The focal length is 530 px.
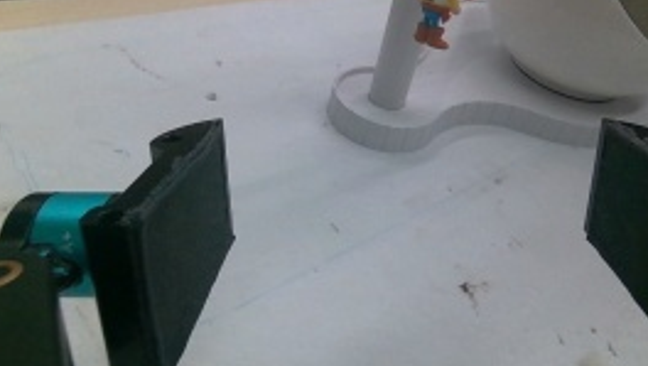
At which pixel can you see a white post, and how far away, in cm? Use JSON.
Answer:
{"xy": [401, 13], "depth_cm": 24.2}

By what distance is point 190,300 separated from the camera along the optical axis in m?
0.087

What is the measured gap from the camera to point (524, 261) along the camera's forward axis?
226 mm

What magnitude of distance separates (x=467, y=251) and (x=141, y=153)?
146 millimetres

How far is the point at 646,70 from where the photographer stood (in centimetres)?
27.3

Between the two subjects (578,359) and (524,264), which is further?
(524,264)

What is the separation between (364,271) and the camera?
8.19 inches

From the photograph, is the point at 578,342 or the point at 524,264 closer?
the point at 578,342

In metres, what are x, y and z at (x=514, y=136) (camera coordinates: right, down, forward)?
(0.109, -0.027, 0.297)

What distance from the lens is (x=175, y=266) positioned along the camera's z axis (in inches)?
3.23

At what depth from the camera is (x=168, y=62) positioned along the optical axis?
291 mm

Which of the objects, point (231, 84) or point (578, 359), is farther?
point (231, 84)

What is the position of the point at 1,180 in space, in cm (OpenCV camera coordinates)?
(-12.2, -0.1, 21.1)

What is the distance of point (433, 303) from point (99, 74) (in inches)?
7.73

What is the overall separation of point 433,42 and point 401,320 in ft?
0.348

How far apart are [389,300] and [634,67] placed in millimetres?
193

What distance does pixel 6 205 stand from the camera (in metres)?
0.203

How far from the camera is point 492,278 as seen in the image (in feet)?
0.708
